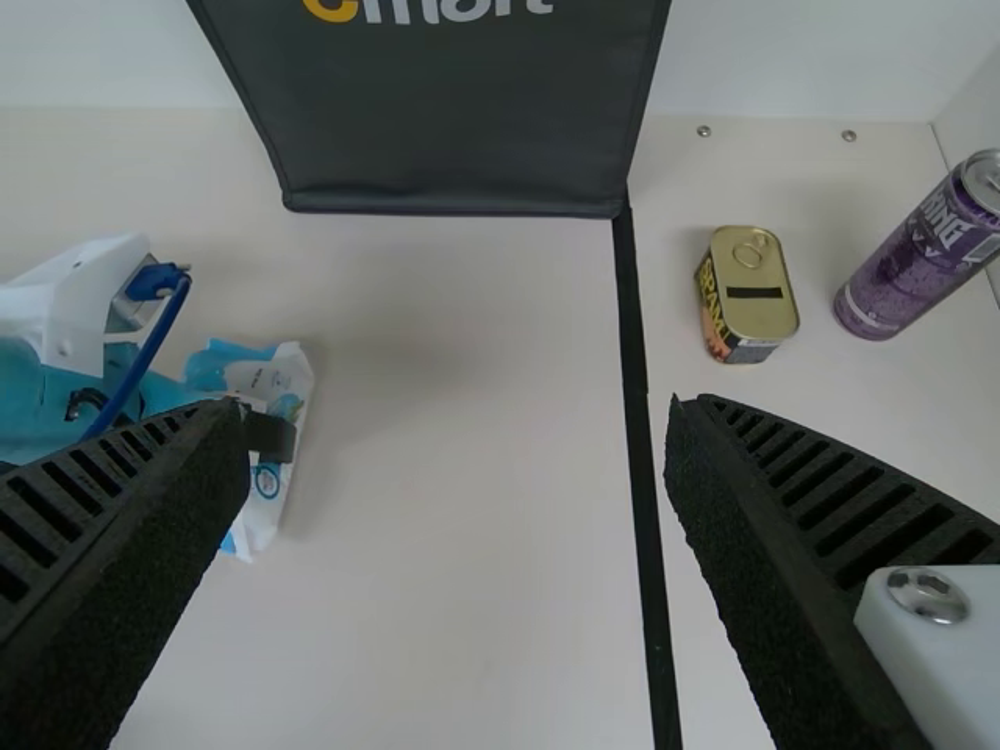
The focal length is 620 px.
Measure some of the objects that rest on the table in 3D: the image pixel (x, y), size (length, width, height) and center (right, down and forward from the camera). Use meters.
1. gold tin can: [749, 308]; [0.104, 0.065, 0.042]; [0.188, -0.059, 0.481] m

